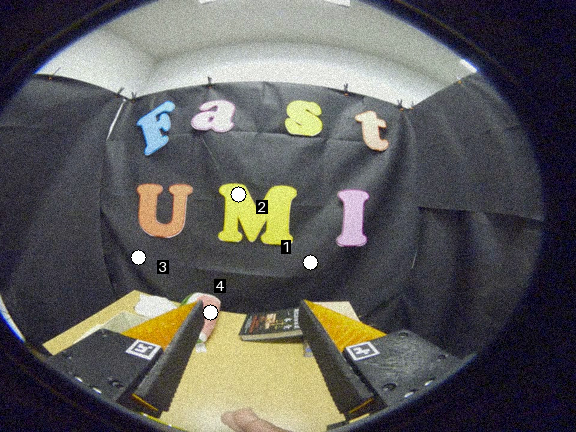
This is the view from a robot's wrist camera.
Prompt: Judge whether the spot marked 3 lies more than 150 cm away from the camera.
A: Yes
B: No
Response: B

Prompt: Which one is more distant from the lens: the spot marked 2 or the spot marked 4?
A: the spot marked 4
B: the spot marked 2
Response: B

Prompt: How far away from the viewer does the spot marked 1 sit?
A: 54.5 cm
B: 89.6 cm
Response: B

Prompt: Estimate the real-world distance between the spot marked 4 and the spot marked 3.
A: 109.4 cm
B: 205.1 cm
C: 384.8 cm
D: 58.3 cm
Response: D

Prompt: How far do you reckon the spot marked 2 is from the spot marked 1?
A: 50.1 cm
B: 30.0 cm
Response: A

